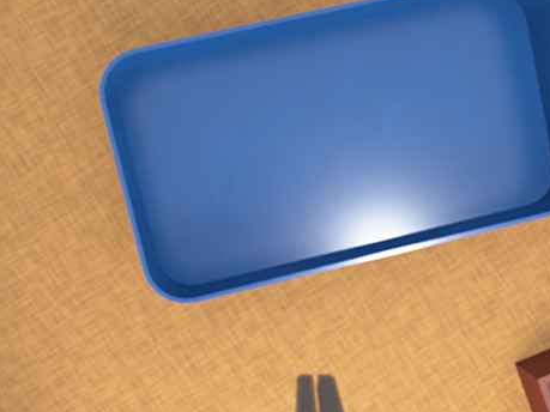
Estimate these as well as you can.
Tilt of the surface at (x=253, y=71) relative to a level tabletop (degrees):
0°
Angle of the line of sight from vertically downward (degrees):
5°
